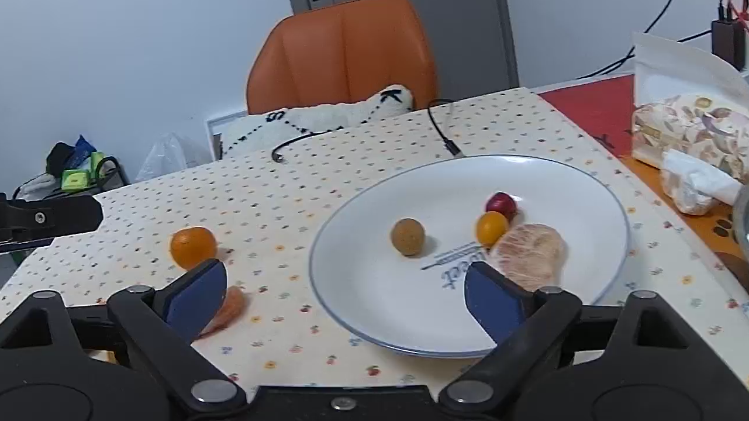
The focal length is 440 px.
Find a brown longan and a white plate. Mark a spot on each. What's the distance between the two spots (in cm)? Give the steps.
Brown longan: at (407, 236), depth ≈ 30.6 cm
White plate: at (372, 244), depth ≈ 32.0 cm
Offset across the image ≈ 2.5 cm
Depth offset = 32.0 - 30.6 = 1.4 cm
Straight-line distance = √(offset across the image² + depth offset²) = √(2.5² + 1.4²) = 2.9 cm
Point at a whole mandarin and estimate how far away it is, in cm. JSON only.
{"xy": [194, 247], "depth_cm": 35.7}
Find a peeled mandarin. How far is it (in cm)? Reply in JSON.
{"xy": [531, 252], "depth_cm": 24.9}
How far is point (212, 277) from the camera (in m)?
0.118
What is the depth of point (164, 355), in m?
0.063
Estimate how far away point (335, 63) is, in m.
1.031
